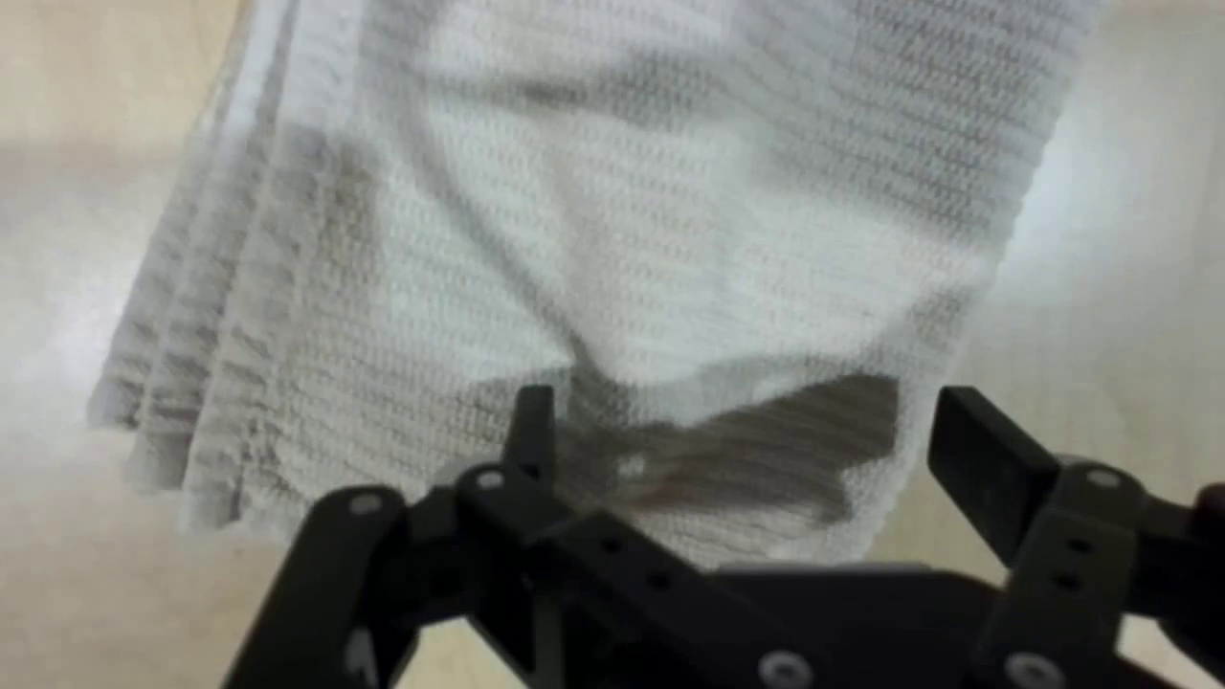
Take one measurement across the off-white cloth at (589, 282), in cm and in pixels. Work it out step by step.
Real span ≈ 20.0 cm
Opposite edges: (136, 282), (988, 282)
Span in pixels = 988 - 136 = 852 px
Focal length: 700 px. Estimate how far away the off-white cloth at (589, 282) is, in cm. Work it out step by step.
Distance from the camera = focal length · real span / span in pixels = 700 · 20.0 / 852 = 16.4 cm
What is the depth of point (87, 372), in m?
0.17
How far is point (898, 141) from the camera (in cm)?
16.8
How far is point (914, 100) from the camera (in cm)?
16.6
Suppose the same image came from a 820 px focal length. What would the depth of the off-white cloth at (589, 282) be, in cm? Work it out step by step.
Distance from the camera = focal length · real span / span in pixels = 820 · 20.0 / 852 = 19.2 cm
